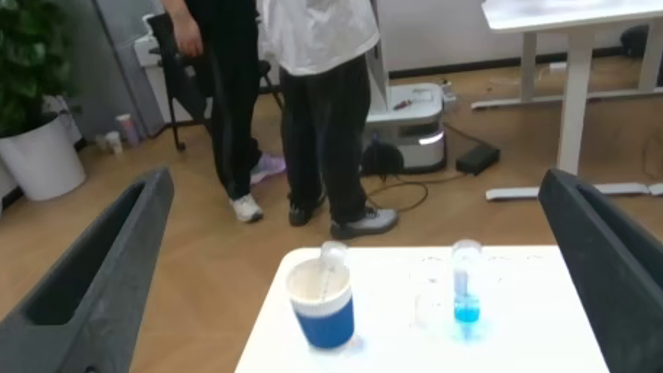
**What's the range from the camera to pixel column 23, row 270? Roughly is fine.**
2.1 m.

**What's the range from the camera to pixel column 34, row 118? Roughly is fine.**
2.6 m.

**What's the range from the camera to pixel column 359, row 351? Roughly is fine.**
0.5 m.

**What's the range from the camera to pixel column 359, row 96? Roughly is fine.**
1.5 m.

**What's the range from the camera to pixel column 225, row 201? Roughly is fine.**
2.3 m.

**What's the range from the camera to pixel column 322, row 305? Roughly is fine.**
0.5 m.

**Compute the depth of pixel column 450, row 362 in camera coordinates. Roughly is fine.**
0.5 m.

**Distance between pixel column 359, row 96 and pixel column 322, row 305 please
Roughly is fine.**
1.1 m.

